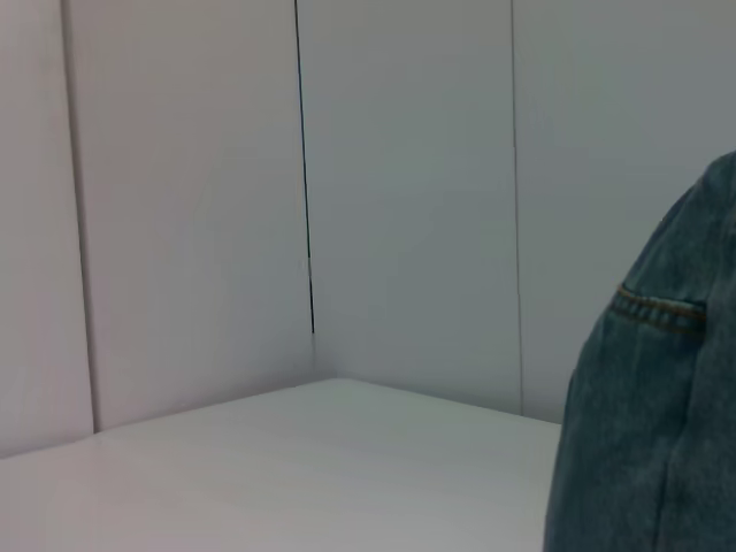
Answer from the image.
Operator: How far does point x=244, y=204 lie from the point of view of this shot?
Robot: 104.7 cm
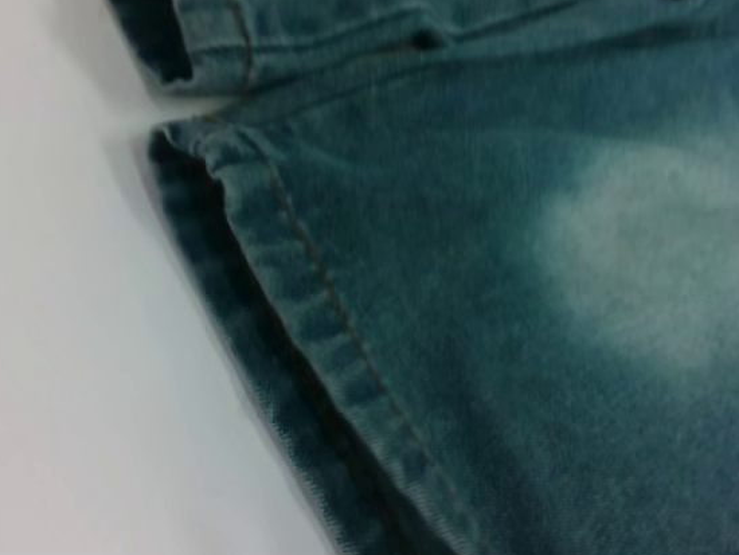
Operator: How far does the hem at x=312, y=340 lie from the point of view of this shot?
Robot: 19.5 cm
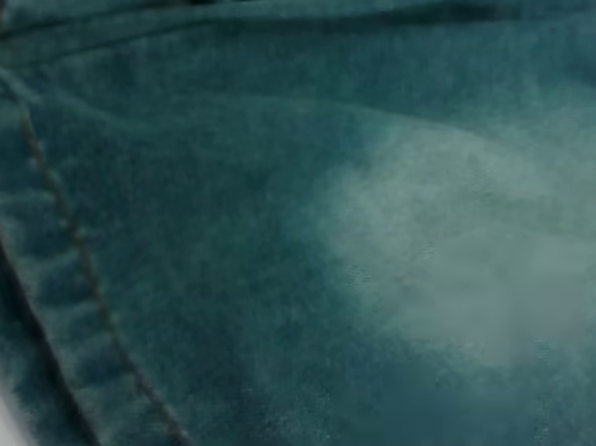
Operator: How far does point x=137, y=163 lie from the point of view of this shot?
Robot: 22.1 cm
